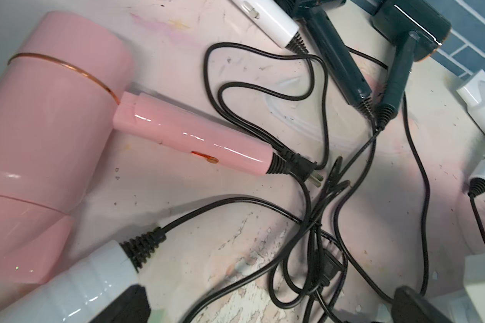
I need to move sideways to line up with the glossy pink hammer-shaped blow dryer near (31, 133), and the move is 5 inches left.
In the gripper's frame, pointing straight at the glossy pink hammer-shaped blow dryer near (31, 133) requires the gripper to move up.
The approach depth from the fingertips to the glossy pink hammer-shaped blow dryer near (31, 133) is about 3 inches.
